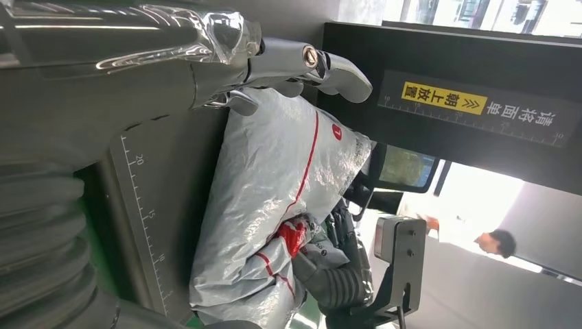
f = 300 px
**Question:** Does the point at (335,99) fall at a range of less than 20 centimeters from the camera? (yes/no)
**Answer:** no

